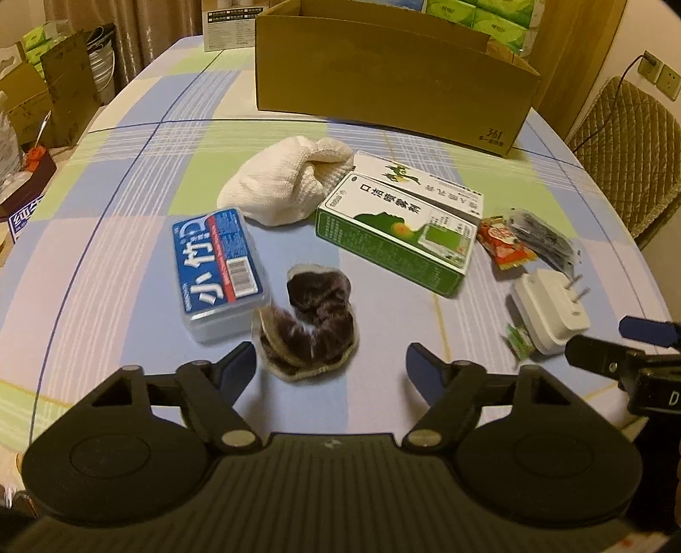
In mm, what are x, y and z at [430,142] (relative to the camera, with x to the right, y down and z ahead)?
(120, -158, 356)

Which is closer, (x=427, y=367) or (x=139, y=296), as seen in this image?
(x=427, y=367)

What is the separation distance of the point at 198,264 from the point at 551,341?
0.779ft

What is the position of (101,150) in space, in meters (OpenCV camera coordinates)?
(-0.284, -0.149, 0.295)

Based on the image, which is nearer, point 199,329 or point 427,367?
point 427,367

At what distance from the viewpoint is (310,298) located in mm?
180

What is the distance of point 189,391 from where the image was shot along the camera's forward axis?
79mm

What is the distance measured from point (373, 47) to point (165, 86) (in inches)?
13.33

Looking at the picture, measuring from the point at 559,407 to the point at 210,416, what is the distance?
88mm

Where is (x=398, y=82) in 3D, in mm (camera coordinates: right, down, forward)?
(73, -211, 304)

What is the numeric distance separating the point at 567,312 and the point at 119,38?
179.1 centimetres

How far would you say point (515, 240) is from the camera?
24.0 centimetres

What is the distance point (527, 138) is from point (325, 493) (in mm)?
551

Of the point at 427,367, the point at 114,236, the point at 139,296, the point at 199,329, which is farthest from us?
the point at 114,236

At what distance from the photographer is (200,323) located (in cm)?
16.9

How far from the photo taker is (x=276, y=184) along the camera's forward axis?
21.6 centimetres

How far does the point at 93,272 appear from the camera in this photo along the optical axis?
0.202 m

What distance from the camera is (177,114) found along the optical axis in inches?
13.52

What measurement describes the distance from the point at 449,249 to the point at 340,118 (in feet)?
0.768

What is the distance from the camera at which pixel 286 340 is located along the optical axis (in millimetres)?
158

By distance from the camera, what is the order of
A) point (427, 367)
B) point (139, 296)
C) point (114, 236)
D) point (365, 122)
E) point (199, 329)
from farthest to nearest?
point (365, 122) → point (114, 236) → point (139, 296) → point (199, 329) → point (427, 367)

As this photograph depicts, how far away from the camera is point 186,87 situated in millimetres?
389

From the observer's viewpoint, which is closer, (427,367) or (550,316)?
(427,367)
